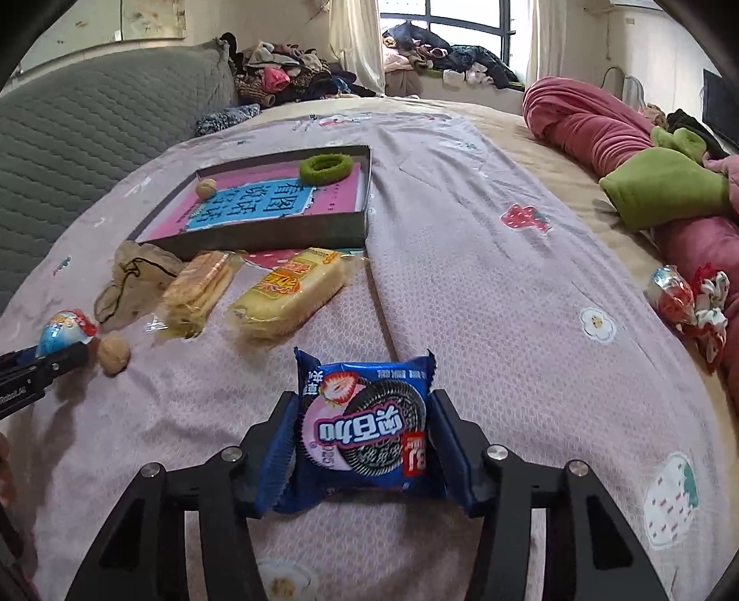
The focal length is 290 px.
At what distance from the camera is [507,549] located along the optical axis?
36mm

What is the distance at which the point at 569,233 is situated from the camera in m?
0.268

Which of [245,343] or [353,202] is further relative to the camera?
[353,202]

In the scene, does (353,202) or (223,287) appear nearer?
(223,287)

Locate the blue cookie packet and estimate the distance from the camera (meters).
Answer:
[365,436], 0.095 meters

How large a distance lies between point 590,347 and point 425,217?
0.198m

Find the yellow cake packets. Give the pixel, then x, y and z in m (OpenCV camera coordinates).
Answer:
(291, 289), at (-0.047, -0.007, 0.169)

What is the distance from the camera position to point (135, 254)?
209 millimetres

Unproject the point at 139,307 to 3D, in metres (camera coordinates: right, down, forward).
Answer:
(-0.205, 0.002, 0.198)

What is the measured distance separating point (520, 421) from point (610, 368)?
0.283 ft

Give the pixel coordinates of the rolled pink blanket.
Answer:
(590, 119)

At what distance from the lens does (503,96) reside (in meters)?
2.053

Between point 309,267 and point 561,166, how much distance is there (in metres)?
0.628

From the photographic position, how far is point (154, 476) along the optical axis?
0.171ft

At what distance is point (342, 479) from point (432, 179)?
14.35 inches

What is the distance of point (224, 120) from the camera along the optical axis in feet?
3.225

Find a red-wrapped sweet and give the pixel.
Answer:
(672, 296)

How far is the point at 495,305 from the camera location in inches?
7.42

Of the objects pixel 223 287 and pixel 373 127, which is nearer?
pixel 223 287

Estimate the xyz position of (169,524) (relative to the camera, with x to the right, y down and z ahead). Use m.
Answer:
(-0.050, 0.054, 0.042)

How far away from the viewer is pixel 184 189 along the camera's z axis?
0.382 metres
